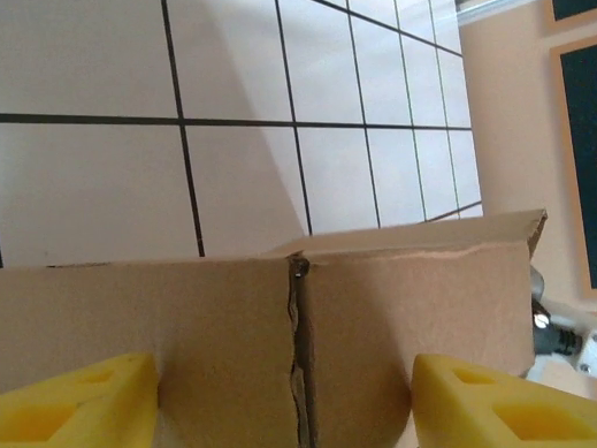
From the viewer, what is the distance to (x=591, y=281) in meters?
0.61

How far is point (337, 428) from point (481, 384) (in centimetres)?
2.5

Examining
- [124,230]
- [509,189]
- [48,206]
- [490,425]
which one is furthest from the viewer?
[509,189]

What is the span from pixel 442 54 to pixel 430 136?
124mm

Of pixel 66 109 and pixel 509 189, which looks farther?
pixel 509 189

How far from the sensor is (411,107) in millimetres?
478

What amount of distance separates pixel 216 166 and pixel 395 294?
0.18 meters

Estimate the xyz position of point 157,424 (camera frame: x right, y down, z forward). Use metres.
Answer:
(-0.029, 0.041, 0.093)

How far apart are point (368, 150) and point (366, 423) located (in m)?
0.34

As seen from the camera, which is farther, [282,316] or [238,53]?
[238,53]

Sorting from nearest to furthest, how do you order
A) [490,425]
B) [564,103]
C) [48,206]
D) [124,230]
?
[490,425]
[48,206]
[124,230]
[564,103]

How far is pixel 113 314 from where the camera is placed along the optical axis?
0.10 metres

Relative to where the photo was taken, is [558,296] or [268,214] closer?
[268,214]

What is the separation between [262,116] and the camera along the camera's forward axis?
0.963ft

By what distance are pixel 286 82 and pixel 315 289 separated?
0.27m

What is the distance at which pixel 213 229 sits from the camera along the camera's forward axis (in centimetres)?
25.5

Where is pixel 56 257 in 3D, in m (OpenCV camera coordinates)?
(-0.102, 0.014, 0.186)

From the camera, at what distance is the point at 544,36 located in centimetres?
59.8

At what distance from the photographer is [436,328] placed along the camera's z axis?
108mm

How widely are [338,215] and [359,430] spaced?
277 millimetres

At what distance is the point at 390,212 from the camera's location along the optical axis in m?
0.42

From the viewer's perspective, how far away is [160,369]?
3.68 inches

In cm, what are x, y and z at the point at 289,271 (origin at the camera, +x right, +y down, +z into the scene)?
(-0.2, 0.8, 7.6)
